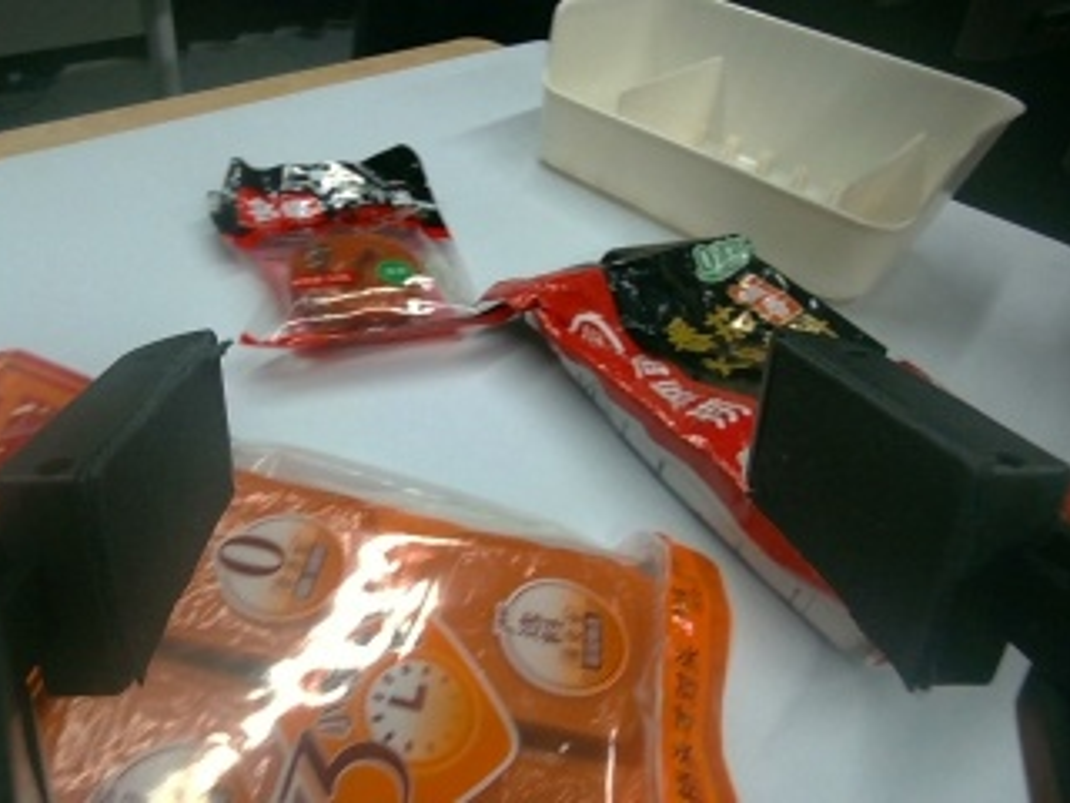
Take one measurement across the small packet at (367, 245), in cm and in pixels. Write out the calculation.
Real span ≈ 10.2 cm
Opposite edges: (245, 256), (448, 239)
Span in the image = √((448 − 245)² + (256 − 239)²) = 204 px
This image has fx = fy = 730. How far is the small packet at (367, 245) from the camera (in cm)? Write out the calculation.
Depth = focal length × real span ÷ span in the image = 730 × 10.2 ÷ 204 = 36.5 cm
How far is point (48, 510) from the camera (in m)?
0.070
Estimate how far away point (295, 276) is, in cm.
30.8
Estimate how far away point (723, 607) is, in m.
0.228
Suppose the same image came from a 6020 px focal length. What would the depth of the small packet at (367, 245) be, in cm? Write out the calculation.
Depth = focal length × real span ÷ span in the image = 6020 × 10.2 ÷ 204 = 301.0 cm
